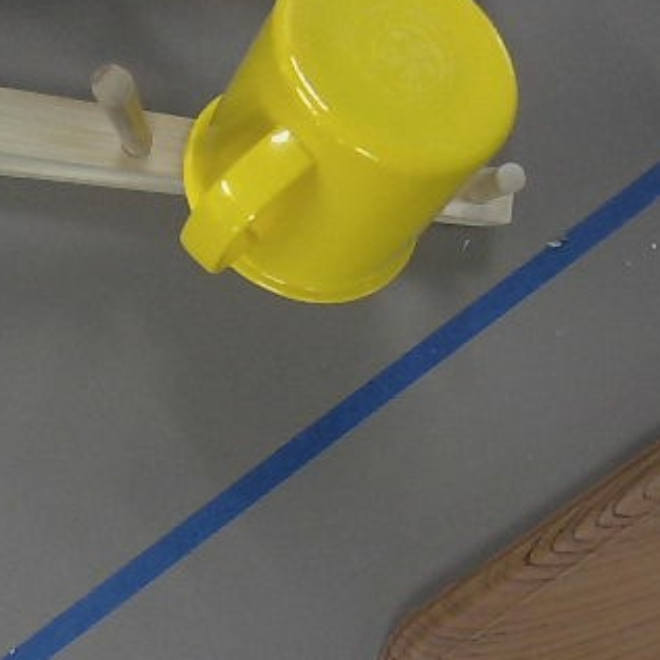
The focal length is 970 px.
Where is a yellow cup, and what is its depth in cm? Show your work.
Pixel: (372, 95)
Opposite edges: (240, 66), (445, 203)
Size in pixels = √((445 − 240)² + (203 − 66)²) = 247 px
Real size ≈ 6.2 cm
Depth = focal length × real size / size in pixels = 970 × 6.2 / 247 = 24.3 cm
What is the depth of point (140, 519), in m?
0.34
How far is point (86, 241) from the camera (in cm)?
33.4
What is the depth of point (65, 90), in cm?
33.2
